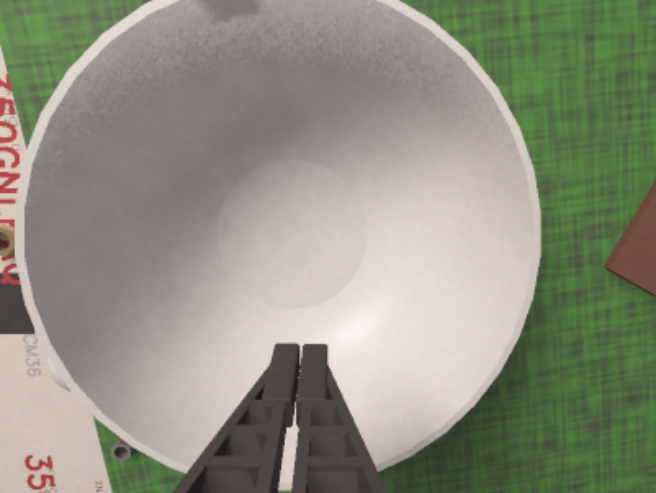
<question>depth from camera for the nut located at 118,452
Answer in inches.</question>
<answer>About 9in from the camera.</answer>
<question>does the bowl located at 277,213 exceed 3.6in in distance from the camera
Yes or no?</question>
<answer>Yes.</answer>
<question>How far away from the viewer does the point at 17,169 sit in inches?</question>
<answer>8in from the camera.</answer>
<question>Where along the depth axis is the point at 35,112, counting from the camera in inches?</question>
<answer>It's 8in away.</answer>
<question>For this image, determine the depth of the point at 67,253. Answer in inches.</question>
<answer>Somewhere near 6in.</answer>
